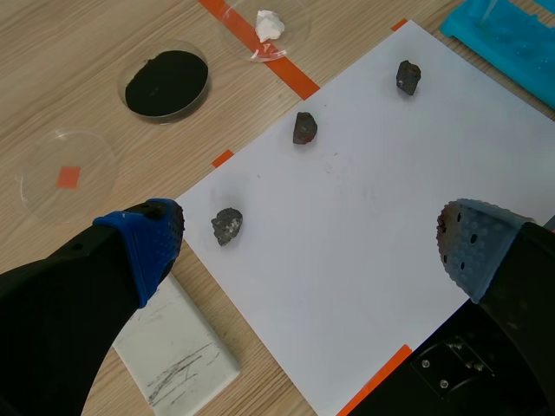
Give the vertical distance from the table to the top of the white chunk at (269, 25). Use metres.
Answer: 0.016
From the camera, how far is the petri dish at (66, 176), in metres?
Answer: 0.307
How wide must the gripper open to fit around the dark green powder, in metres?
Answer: 0.081
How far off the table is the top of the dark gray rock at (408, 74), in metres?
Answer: 0.019
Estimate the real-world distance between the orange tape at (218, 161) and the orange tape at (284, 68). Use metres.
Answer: 0.112
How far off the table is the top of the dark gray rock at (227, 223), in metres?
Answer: 0.019
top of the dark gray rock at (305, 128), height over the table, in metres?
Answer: 0.019
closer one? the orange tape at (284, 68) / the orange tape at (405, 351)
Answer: orange tape at (405, 351)
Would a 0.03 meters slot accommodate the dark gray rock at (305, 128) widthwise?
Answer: yes
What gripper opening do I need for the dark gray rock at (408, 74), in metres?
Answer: 0.019
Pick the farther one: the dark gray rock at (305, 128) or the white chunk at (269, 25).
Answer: white chunk
